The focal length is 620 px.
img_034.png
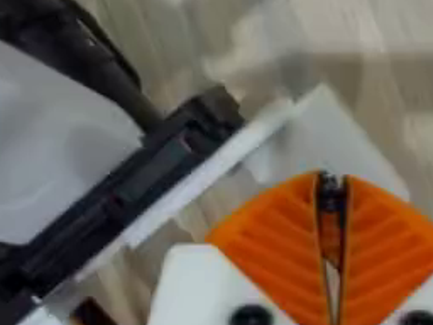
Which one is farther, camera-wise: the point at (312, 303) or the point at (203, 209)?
The point at (203, 209)
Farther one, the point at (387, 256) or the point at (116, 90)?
The point at (116, 90)
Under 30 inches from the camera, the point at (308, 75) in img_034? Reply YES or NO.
YES
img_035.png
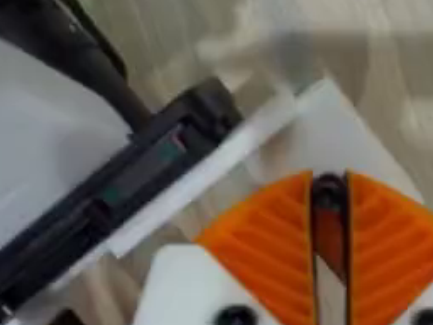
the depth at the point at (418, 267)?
6.0 inches
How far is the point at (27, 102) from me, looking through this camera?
6.5 inches
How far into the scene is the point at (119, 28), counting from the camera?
15.1 inches
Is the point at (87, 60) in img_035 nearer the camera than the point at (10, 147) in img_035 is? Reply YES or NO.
NO
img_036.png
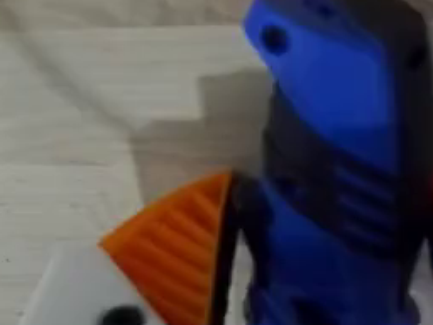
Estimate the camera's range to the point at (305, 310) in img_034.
5.0 inches
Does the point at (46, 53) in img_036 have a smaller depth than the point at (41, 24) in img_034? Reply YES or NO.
YES
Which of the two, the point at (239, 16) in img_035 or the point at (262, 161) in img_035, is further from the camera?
The point at (239, 16) in img_035
